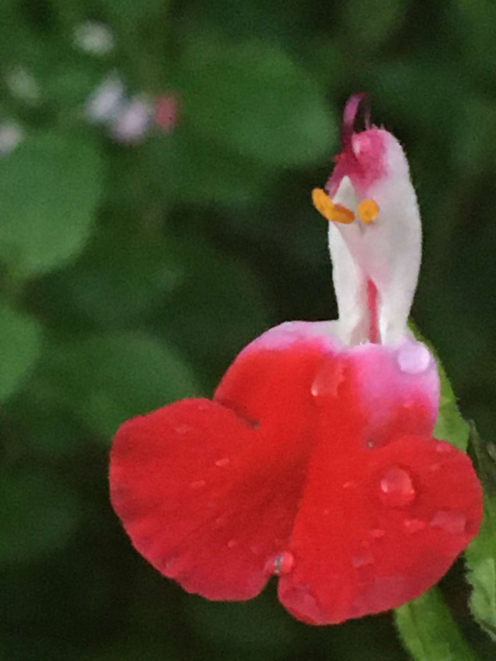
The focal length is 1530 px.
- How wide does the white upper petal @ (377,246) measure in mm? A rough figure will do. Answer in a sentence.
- I'd estimate 5 mm.
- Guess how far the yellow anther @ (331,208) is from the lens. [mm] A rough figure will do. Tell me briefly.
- Depth: 85 mm.
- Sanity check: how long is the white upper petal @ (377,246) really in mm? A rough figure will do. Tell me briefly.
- Around 12 mm long.
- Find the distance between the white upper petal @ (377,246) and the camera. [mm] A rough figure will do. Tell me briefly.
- Approximately 87 mm.
